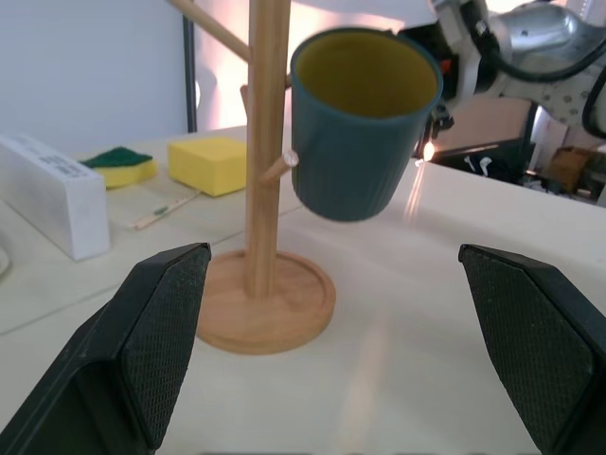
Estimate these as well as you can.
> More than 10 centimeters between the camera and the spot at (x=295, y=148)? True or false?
true
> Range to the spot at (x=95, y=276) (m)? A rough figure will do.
0.32 meters
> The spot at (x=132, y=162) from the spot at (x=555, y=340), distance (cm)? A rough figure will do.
53 centimeters
